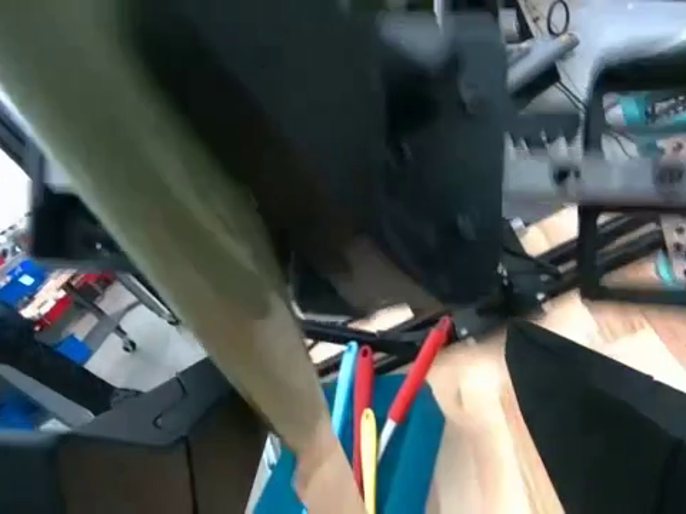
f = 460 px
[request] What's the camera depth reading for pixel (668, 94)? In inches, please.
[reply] 4.1 inches
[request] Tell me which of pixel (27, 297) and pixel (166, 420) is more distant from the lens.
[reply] Pixel (27, 297)
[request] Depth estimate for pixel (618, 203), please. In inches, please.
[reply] 4.0 inches
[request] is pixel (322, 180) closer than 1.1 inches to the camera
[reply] No
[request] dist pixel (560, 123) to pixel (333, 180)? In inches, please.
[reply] 2.7 inches
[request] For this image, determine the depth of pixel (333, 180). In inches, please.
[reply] 2.6 inches
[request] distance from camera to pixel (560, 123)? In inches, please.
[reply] 4.2 inches
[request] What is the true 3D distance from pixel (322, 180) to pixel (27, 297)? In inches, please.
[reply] 156.5 inches
